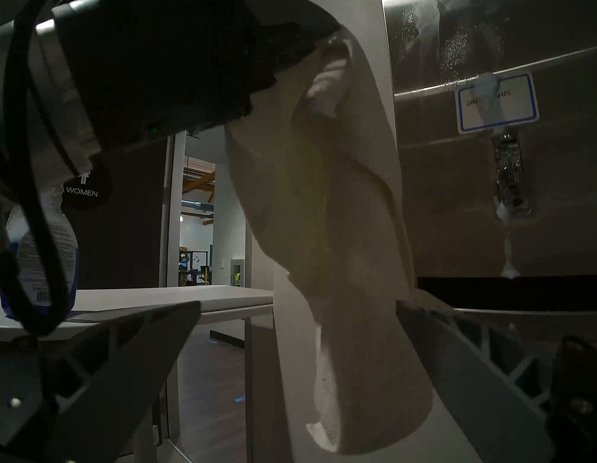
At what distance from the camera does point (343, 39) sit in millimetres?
165

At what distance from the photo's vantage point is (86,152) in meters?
0.109

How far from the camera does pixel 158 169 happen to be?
1740 millimetres

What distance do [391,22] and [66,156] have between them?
0.444m

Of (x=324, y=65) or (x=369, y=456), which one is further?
(x=369, y=456)

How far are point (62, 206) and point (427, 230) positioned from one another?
1655 millimetres

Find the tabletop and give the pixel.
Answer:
(170, 296)

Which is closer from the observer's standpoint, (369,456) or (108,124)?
(108,124)

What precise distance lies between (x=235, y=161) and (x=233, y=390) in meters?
2.676

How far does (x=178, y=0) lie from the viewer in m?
0.104

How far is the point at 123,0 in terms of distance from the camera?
0.094 metres

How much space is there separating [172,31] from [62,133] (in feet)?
0.197

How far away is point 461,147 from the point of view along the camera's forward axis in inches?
12.01

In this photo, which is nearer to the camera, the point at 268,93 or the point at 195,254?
the point at 268,93

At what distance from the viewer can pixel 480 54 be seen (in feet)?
0.954

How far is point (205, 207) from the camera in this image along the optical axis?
519.3 centimetres

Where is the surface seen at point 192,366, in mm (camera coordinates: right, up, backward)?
(-1127, -1430, -2949)

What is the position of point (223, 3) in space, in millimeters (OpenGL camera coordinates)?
(-33, 101, -114)
